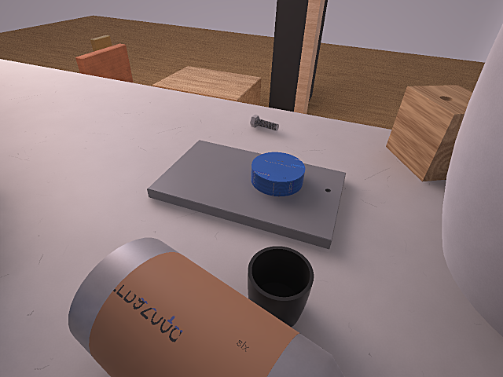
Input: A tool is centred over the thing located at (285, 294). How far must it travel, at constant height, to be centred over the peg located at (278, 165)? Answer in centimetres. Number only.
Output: 11.1
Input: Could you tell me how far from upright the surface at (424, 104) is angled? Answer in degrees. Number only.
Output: 0
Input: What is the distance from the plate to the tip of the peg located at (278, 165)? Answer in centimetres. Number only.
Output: 1.4
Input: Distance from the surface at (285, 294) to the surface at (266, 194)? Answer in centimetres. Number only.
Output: 8.7
